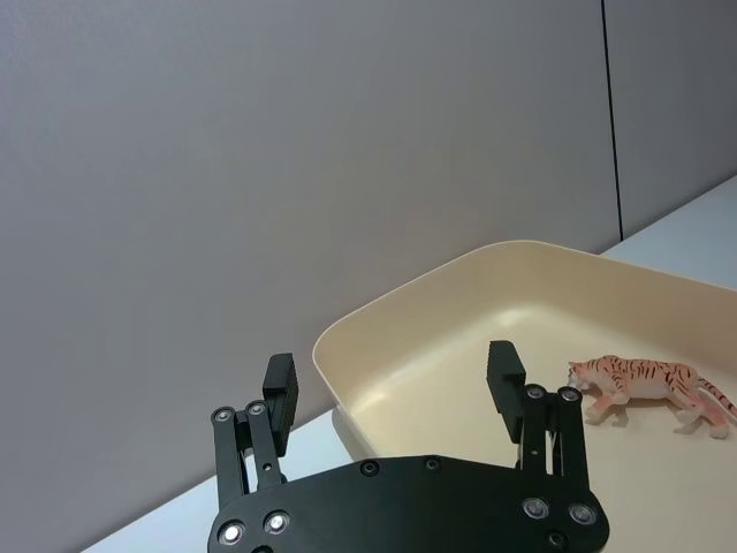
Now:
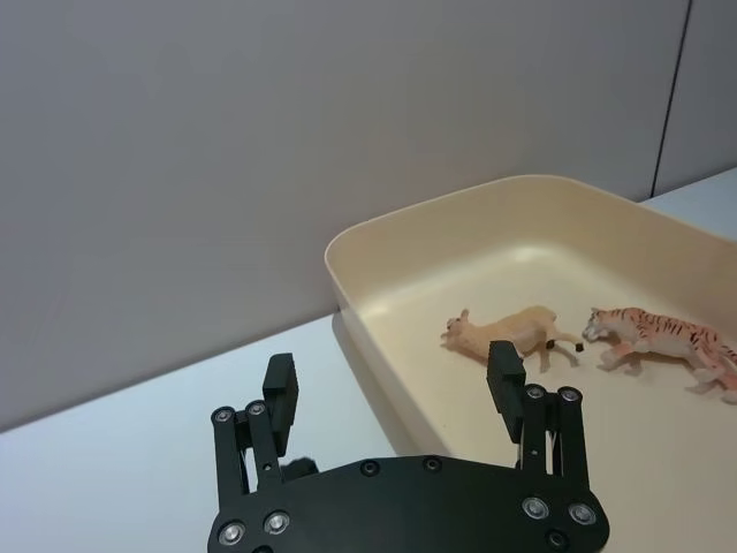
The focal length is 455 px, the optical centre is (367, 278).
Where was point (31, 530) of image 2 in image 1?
out of view
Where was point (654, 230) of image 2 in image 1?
[614, 280]
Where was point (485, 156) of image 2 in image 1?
[448, 236]
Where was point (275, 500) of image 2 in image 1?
on the gripper
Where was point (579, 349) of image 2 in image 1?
hidden
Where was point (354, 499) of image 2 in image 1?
on the gripper
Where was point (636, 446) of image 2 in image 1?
[633, 498]
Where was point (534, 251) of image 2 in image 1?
[515, 314]
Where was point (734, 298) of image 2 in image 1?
[699, 334]
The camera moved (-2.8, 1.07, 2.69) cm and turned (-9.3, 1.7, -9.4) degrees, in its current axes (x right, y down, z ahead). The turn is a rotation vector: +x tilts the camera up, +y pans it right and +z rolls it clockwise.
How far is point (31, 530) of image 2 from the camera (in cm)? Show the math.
In image 1: out of view, so can't triangulate
Depth by eye: about 25.9 cm
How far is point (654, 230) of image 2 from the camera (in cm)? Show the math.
In image 1: (614, 280)
Lens distortion: small
Corrected for the turn = (614, 280) rotated by (9.3, -1.7, 9.4) degrees = (600, 246)
Parallax in x = 600 - 654 = -54 px
Pixels from centre = 600 - 367 = 233 px
Depth = (focal length * move right - pixels from centre * move ahead) / parallax = (455 * (-2.8) - 233 * 2.69) / (-54) = (-1274 - 626.77) / (-54) = -1900.77 / (-54) = 35.2 cm
